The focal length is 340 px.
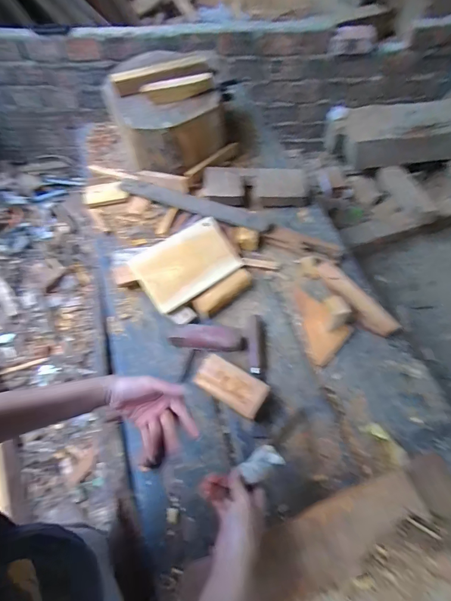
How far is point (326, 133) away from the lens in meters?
1.995

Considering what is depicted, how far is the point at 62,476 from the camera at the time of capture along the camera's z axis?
1.177m

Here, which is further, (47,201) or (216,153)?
(47,201)

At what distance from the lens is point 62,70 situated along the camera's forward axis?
1.629 metres

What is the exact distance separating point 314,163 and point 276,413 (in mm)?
1893

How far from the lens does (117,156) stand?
1.172 metres

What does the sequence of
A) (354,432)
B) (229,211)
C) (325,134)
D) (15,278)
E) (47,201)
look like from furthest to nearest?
(325,134), (47,201), (15,278), (229,211), (354,432)

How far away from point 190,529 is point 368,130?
1.860 m

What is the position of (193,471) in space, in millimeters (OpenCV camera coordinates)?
(-60, 326, 660)

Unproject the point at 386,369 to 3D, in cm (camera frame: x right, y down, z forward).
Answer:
(35.6, 15.2, 76.2)

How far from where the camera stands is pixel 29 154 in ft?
6.575

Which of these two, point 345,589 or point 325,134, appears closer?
point 345,589

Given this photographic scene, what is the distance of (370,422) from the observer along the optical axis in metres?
0.691

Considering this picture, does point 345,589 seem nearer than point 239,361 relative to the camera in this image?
Yes

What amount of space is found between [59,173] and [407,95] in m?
2.004

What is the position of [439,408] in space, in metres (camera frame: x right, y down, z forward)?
(0.435, 0.218, 0.701)

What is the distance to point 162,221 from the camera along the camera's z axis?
1.004m

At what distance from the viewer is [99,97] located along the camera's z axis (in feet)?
5.482

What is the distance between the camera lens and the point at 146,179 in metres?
1.057

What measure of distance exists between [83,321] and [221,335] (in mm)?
952

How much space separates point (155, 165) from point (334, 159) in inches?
58.08

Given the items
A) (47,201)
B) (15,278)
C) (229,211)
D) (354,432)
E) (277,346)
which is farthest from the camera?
(47,201)

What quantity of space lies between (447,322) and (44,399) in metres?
1.646
